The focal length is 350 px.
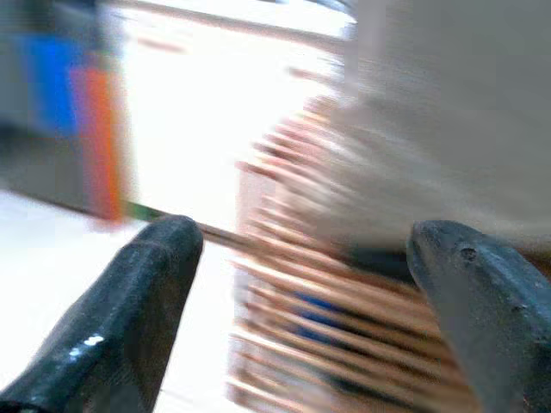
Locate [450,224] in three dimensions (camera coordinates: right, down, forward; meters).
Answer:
(0.045, 0.006, 0.091)

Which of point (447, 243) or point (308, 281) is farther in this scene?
point (308, 281)

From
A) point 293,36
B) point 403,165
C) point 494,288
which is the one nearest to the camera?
point 494,288

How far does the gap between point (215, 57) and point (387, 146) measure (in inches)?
31.40

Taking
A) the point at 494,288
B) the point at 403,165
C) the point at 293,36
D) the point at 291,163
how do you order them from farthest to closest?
the point at 293,36 → the point at 291,163 → the point at 403,165 → the point at 494,288

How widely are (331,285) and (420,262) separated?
50.2cm

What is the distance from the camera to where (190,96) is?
102.4cm

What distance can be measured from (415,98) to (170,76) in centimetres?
90.4

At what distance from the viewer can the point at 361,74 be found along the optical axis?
265 millimetres

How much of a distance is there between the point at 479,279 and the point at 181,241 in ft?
0.214

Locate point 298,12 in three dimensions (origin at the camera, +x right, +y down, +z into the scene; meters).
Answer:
(0.052, -0.465, 0.863)

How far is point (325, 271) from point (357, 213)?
324mm

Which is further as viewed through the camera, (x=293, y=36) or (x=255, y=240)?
(x=293, y=36)

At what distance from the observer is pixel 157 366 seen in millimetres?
70

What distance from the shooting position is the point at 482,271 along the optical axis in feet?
0.230

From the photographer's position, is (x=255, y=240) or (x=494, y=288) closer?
(x=494, y=288)

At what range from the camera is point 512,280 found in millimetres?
65

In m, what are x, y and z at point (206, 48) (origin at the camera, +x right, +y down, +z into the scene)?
(-0.194, -0.415, 0.953)

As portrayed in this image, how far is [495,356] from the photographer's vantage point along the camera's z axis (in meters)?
0.067

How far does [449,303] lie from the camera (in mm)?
82

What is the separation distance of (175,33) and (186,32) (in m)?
0.035

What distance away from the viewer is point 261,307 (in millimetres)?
770

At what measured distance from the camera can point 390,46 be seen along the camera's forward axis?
25.2 centimetres
